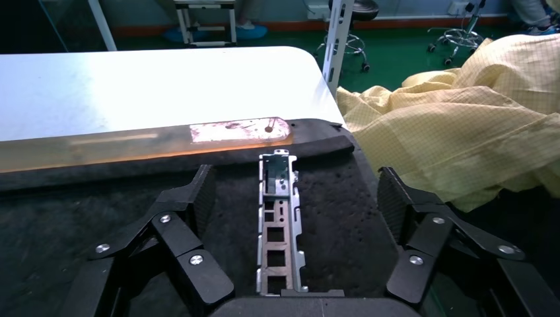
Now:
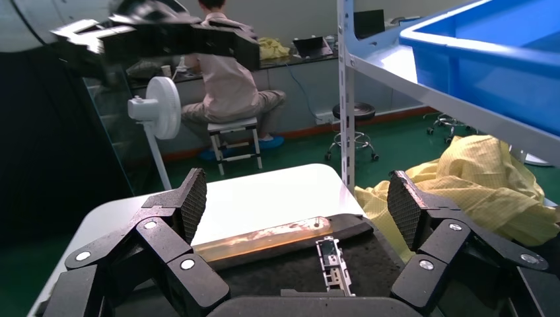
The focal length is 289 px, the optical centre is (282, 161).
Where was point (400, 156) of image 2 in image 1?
[393, 72]
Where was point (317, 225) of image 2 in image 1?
[269, 130]
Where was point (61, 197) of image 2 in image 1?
out of view
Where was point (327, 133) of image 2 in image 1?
[318, 32]
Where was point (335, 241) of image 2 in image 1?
[291, 158]
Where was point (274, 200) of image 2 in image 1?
[218, 87]
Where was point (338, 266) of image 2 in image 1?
[287, 198]
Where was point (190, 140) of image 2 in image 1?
[153, 12]
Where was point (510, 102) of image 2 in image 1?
out of view
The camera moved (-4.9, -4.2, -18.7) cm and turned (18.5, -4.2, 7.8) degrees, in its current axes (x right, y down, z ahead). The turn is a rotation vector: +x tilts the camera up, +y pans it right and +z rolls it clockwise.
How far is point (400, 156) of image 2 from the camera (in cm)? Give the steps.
Match in image 1: (393, 72)
Lens distortion: small
With the camera's turn undone = (393, 72) rotated by (-18.5, 4.2, -7.8) degrees = (405, 151)
Parallax in x = 405 − 400 = 5 px, too small to triangulate
Depth by eye ≈ 233.0 cm
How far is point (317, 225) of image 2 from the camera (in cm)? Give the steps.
Match in image 1: (269, 130)
Lens distortion: small
With the camera's turn undone = (269, 130) rotated by (-18.5, 4.2, -7.8) degrees = (293, 225)
Parallax in x = 293 − 317 = -24 px
Pixels from centre = 293 − 282 = 11 px
Depth = (focal length × move right − pixels from centre × move ahead) / parallax = (289 × (-4.9) − 11 × (-18.7)) / (-24) = (-1416.1 − (-205.7)) / (-24) = -1210.4 / (-24) = 50.4 cm
